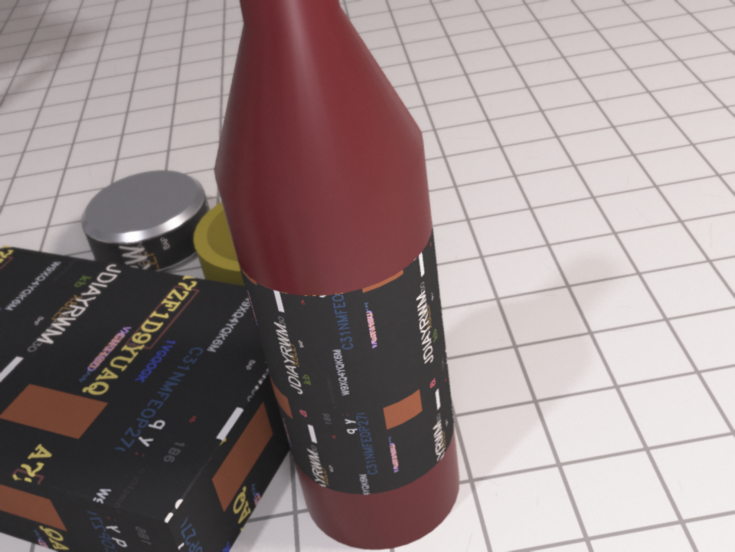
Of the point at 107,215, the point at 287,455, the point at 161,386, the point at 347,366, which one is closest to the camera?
the point at 347,366

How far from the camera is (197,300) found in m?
0.474

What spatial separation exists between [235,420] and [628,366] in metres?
0.211

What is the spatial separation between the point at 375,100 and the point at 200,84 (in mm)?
568

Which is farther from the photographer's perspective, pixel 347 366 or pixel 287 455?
pixel 287 455

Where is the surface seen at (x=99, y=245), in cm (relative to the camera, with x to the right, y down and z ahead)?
(-17.6, -2.0, 58.6)

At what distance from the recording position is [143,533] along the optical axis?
37.7 cm

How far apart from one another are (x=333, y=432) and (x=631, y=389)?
18.1 centimetres

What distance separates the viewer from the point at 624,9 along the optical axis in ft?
2.725

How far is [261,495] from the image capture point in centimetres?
43.5

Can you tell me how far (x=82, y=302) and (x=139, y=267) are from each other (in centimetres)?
10.4

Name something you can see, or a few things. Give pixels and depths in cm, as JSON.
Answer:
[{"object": "can", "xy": [145, 220], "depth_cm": 58.5}]

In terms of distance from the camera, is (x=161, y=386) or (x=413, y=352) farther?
(x=161, y=386)

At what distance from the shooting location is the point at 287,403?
36.4 cm

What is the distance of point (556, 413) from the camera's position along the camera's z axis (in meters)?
0.454

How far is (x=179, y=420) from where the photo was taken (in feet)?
1.330

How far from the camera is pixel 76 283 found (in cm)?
50.2

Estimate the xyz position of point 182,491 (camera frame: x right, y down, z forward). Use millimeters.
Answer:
(-77, 90, 373)
